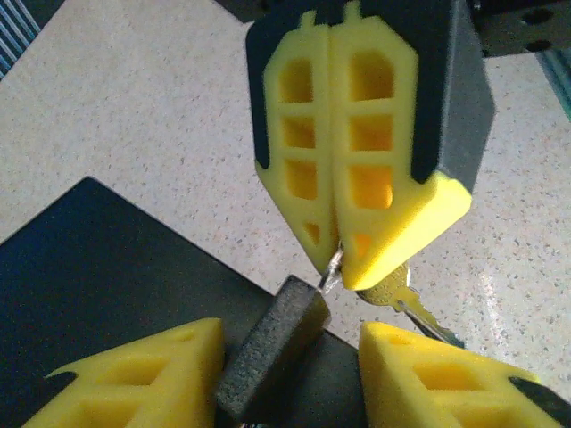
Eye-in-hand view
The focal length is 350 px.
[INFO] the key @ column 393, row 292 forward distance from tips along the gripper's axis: 1.6cm
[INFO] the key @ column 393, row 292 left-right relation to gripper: Right
